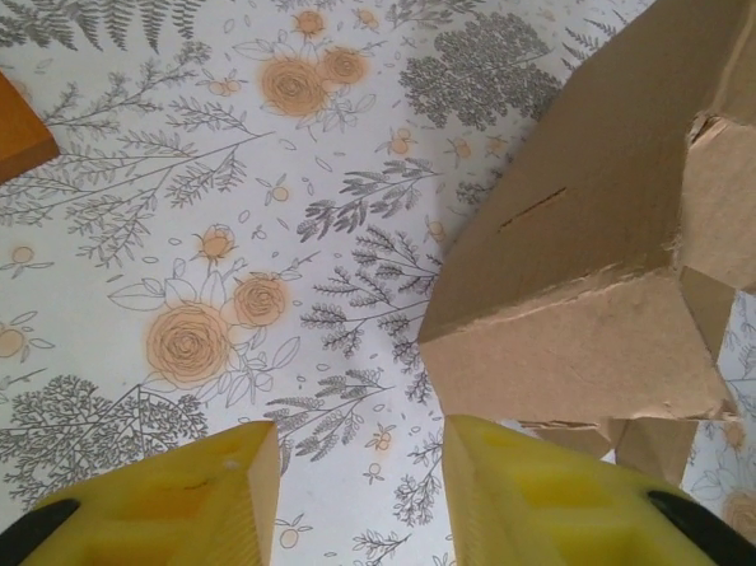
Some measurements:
**Would it be wrong to say the part of the brown cardboard box at x=575, y=321 is in the right half of the picture?**
no

**Dragging the brown cardboard box at x=575, y=321 to the right in the image: toward the centre or away from the centre?**
away from the centre

